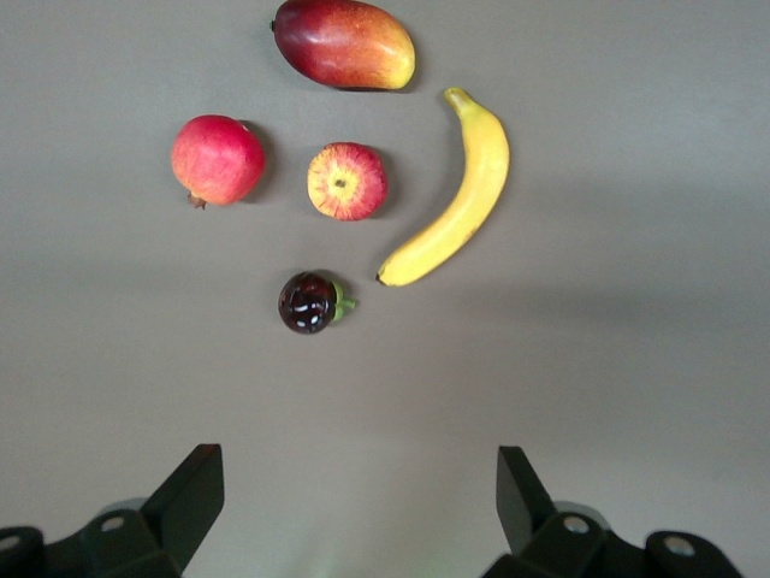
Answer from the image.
<question>fingertips to the banana located at (485,143), full move in tool frame pls</question>
<answer>right 9.4 cm; up 17.1 cm; forward 25.6 cm</answer>
<question>so is the apple located at (345,174) left of the tool tip or what</question>
<answer>yes</answer>
<question>Would the jaws have to travel up or down in the wrist-cam image to be aimed directly at the apple located at (345,174)?</question>
<answer>up</answer>
